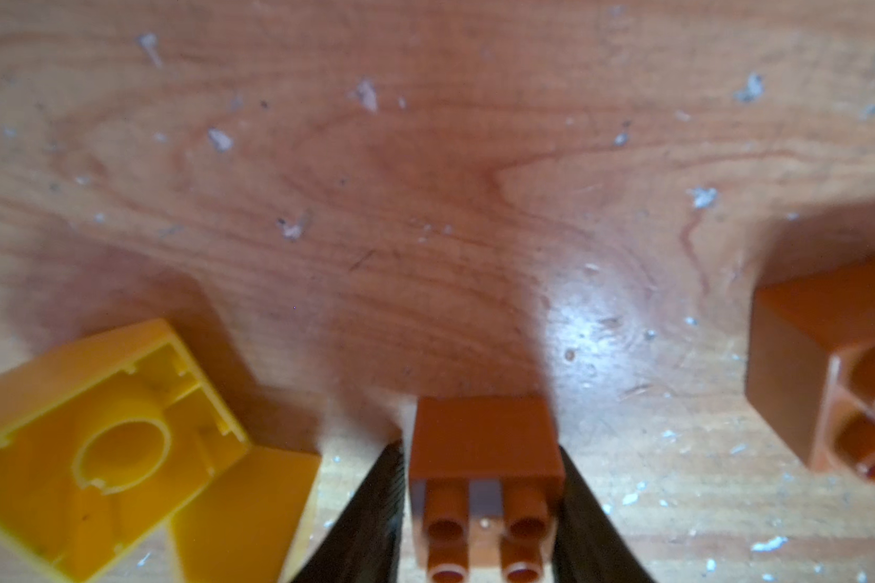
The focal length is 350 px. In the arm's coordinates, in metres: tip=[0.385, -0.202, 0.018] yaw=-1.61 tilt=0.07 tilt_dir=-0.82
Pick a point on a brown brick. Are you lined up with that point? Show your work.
Brown brick: pixel (482, 430)
Going straight down, the gripper lands at: (467, 460)
Error right in the picture ~ 0.003 m
Error up in the picture ~ 0.020 m
Picture right, in the arm's axes = (cos(yaw), sin(yaw)) = (cos(-1.61), sin(-1.61)) = (-0.039, -0.999)
Picture up, in the arm's axes = (-sin(yaw), cos(yaw)) = (0.999, -0.039)
Move = error right * picture right + error up * picture up = 0.003 * (-0.039, -0.999) + 0.020 * (0.999, -0.039) = (0.020, -0.004) m
Goal = tip + move = (0.385, -0.202) + (0.020, -0.004) = (0.405, -0.206) m
Length of the move = sqrt(0.020**2 + (-0.004)**2) = 0.02040 m
Lined up (within 0.02 m)? 0.02040 >= 0.02, so no
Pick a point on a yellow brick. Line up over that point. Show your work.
Yellow brick: pixel (99, 446)
Going straight down, the gripper lands at: (467, 460)
Error right in the picture ~ -0.068 m
Error up in the picture ~ 0.029 m
Picture right, in the arm's axes = (cos(yaw), sin(yaw)) = (cos(-1.61), sin(-1.61)) = (-0.039, -0.999)
Picture up, in the arm's axes = (-sin(yaw), cos(yaw)) = (0.999, -0.039)
Move = error right * picture right + error up * picture up = -0.068 * (-0.039, -0.999) + 0.029 * (0.999, -0.039) = (0.032, 0.067) m
Goal = tip + move = (0.385, -0.202) + (0.032, 0.067) = (0.417, -0.135) m
Length of the move = sqrt(0.032**2 + 0.067**2) = 0.074 m
Lined up to begin with (within 0.02 m)? 0.074 >= 0.02, so no
